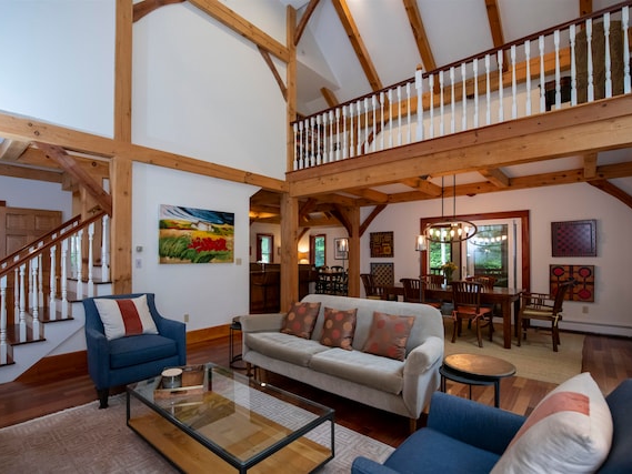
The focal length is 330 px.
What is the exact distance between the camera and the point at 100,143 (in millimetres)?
3879

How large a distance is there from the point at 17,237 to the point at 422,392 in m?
6.55

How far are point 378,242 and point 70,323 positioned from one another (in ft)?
21.0

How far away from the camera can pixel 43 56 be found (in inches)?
138

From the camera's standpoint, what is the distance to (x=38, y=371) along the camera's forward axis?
11.1 ft

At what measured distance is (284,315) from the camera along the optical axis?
3697 mm

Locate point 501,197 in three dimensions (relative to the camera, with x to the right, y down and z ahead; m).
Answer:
(3.67, -0.79, 6.69)

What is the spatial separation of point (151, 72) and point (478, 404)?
5091 mm

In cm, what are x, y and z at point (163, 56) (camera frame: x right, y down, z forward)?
(-212, -251, 455)

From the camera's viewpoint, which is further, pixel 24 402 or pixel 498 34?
pixel 498 34

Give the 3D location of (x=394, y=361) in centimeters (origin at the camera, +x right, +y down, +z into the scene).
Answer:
(63, 100, 269)

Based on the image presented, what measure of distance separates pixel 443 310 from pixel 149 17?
6.07 m

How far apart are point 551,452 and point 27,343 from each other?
4.28m

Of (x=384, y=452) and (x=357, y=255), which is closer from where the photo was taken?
(x=384, y=452)

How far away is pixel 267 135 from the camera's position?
5929 mm

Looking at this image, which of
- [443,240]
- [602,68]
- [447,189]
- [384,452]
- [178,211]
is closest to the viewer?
[384,452]

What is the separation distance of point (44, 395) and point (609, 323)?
7.76 metres

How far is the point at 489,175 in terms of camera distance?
209 inches

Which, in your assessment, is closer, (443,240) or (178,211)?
(178,211)

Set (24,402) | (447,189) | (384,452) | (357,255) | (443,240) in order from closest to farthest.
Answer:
(384,452) < (24,402) < (443,240) < (447,189) < (357,255)

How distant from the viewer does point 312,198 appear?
711 cm

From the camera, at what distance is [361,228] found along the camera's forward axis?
857 cm

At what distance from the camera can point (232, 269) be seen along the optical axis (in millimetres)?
5419
